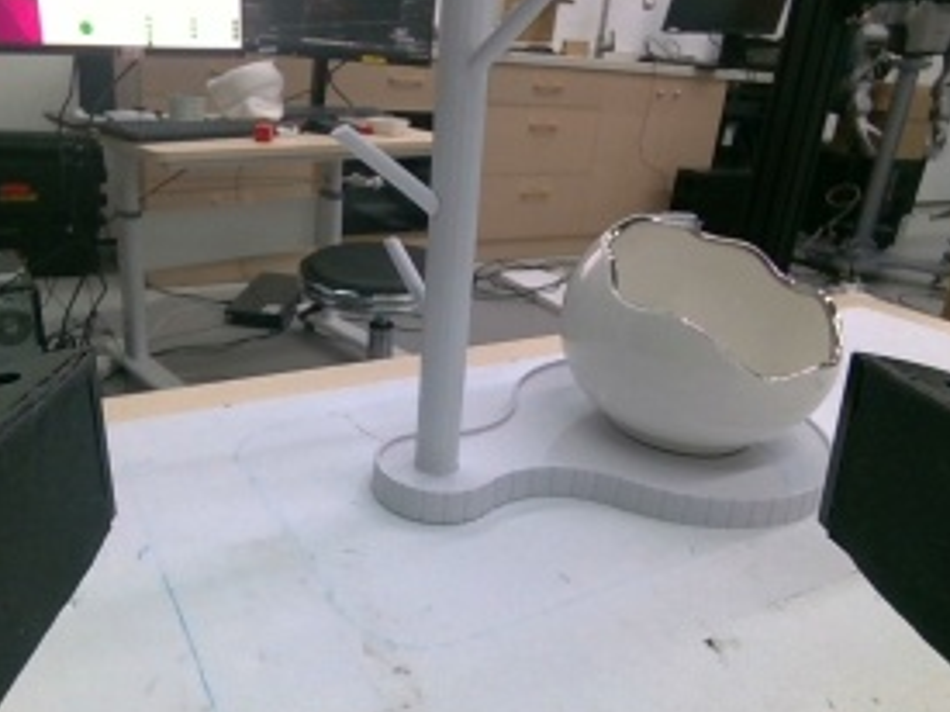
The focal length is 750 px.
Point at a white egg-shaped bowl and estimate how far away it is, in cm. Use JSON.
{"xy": [703, 340], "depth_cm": 32.5}
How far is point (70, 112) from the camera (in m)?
1.72
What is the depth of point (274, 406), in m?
0.43
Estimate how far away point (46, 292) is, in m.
2.59
